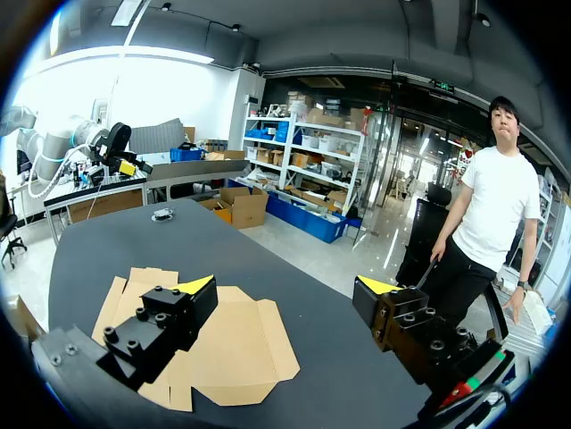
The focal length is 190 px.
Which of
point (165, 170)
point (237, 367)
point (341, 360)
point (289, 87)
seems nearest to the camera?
point (237, 367)

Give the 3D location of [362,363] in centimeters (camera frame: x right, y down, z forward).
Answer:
(14.4, 28.4, 25.5)

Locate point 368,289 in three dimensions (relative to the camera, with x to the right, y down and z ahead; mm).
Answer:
(43, 39, 88)

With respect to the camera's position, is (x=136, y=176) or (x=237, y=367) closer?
(x=237, y=367)

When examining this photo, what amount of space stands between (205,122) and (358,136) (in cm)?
276.1

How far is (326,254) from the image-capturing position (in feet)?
6.638

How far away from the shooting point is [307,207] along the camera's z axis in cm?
255.0

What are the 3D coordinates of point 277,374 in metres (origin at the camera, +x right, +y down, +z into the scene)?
(-0.017, 0.260, 0.226)

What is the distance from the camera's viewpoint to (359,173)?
2.332m

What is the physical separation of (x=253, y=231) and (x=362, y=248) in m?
1.392

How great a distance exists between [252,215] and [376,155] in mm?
1775

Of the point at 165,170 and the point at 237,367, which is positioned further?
the point at 165,170

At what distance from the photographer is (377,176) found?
88.31 inches

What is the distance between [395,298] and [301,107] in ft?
9.909

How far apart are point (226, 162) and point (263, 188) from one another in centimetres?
79.5

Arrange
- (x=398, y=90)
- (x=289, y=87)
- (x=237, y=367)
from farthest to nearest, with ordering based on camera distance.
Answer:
(x=289, y=87) → (x=398, y=90) → (x=237, y=367)

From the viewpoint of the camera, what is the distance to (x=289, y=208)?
2568 mm

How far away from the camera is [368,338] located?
314 millimetres

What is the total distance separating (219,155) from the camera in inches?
93.70

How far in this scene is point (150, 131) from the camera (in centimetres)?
223.5

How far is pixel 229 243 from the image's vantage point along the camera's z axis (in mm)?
577

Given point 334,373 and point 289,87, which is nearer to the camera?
point 334,373

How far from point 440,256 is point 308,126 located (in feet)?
7.860
